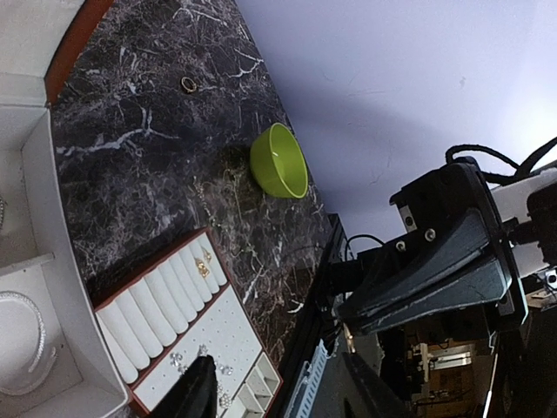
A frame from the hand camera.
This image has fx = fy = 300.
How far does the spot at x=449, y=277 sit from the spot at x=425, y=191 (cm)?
6 cm
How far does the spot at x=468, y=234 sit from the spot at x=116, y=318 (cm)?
21 cm
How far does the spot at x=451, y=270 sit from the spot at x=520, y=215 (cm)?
7 cm
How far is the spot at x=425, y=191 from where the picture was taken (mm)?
156 mm
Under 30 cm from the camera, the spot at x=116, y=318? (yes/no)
yes
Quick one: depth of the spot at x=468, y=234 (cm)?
12 cm
